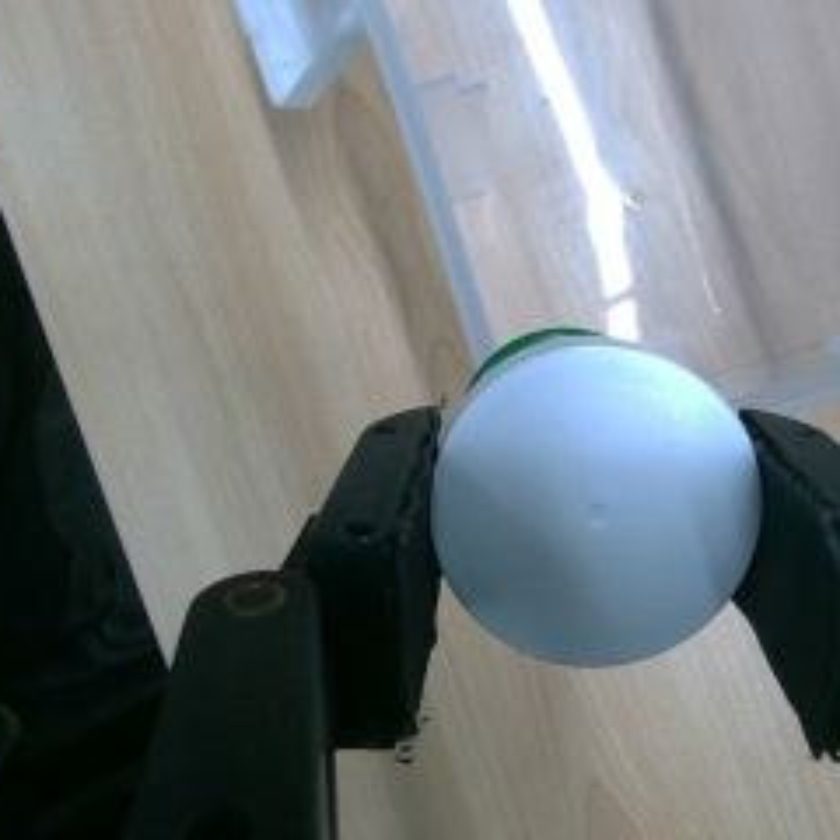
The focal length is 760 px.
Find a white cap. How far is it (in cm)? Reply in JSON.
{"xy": [596, 470], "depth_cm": 8.6}
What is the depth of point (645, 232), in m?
0.279
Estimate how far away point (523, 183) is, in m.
0.277
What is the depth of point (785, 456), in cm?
8.7
